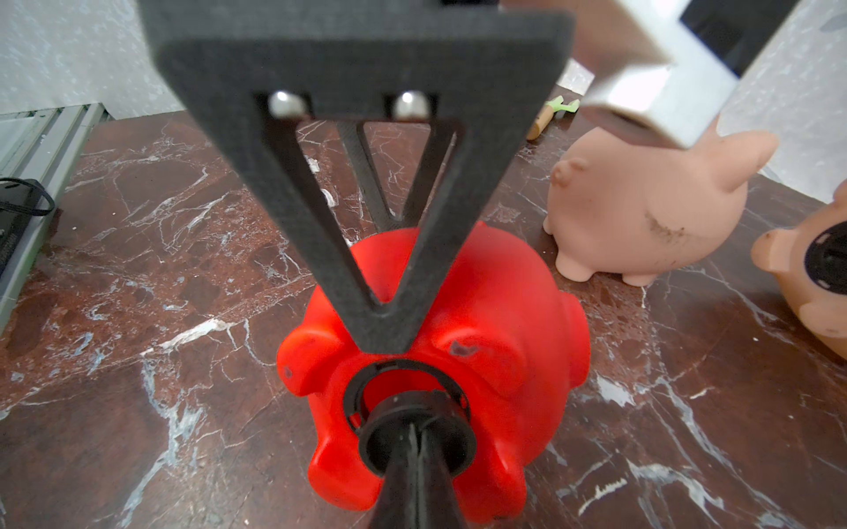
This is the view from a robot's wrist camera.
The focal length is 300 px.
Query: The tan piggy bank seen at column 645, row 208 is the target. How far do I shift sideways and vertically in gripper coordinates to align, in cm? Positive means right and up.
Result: (+13.9, +3.7)
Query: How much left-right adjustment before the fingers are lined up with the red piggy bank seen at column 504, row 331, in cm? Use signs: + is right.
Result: +2.5
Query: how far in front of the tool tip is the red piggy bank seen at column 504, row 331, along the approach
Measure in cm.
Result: 0.6
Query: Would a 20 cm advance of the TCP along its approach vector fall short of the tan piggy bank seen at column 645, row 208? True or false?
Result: False
